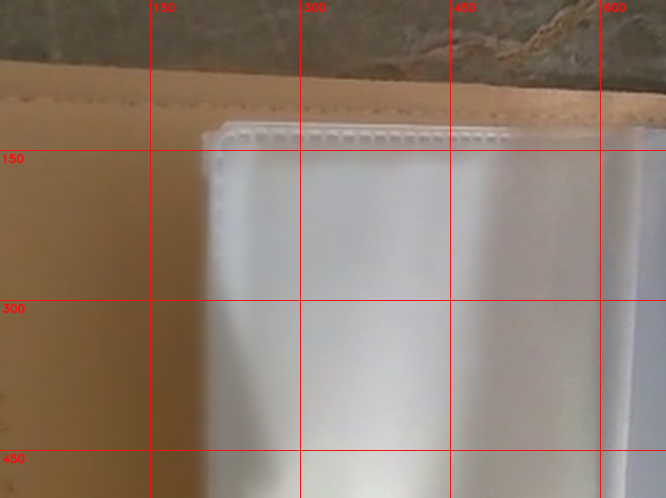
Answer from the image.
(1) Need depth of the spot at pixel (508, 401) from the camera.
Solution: 10.6 centimeters.
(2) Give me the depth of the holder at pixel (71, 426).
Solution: 9.1 centimeters.
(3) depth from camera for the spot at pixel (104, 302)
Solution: 9.1 centimeters.
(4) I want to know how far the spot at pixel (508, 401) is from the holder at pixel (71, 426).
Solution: 5.0 centimeters.
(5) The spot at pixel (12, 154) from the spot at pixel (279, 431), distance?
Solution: 3.9 centimeters.
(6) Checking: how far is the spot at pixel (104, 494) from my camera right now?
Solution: 9.2 centimeters.
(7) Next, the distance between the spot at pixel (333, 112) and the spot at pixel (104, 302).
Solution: 3.2 centimeters.
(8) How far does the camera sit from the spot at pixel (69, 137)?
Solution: 9.0 centimeters.
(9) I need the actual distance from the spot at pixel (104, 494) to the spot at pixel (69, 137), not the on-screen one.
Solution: 3.6 centimeters.
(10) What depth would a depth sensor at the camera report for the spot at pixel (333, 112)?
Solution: 10.1 centimeters.
